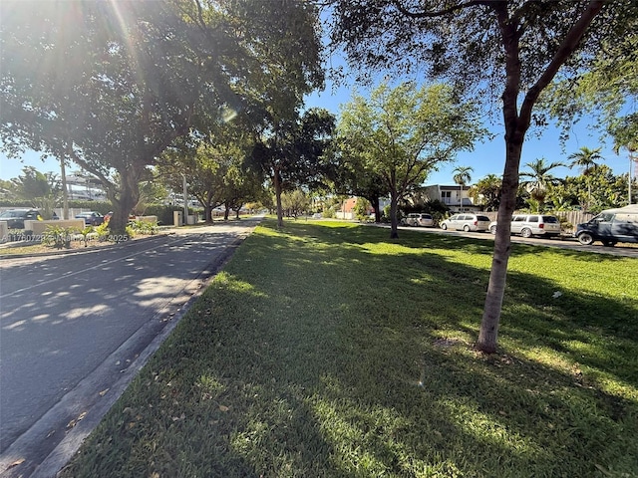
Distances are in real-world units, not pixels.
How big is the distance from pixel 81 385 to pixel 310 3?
540cm

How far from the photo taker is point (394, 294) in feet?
20.3

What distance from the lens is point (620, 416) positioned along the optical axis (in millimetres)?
2506

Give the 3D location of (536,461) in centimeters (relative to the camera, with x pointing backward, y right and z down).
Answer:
(-202, 150, 154)

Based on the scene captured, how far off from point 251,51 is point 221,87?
7.10 feet

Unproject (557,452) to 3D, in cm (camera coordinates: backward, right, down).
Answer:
(-210, 171, 154)

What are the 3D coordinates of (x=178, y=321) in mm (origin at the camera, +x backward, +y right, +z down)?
(-4465, -2137, 1255)

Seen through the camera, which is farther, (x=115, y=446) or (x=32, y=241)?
(x=32, y=241)

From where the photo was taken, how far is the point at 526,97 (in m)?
3.34

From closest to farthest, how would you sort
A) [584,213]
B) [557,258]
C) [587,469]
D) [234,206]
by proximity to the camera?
[587,469]
[557,258]
[584,213]
[234,206]

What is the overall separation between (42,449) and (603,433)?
427cm

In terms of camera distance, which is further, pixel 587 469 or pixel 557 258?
pixel 557 258

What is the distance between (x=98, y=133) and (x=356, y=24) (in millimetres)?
16015

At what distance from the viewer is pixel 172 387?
276 centimetres

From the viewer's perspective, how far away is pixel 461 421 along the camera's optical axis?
2389 millimetres

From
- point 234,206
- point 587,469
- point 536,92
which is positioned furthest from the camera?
point 234,206

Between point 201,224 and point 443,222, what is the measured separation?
89.6 ft

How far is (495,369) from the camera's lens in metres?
3.24

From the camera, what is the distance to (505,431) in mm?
2289

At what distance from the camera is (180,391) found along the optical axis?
8.86 feet

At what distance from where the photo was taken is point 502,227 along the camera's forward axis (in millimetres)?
3527

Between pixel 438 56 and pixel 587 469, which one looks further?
pixel 438 56

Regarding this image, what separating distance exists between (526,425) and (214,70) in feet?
44.4
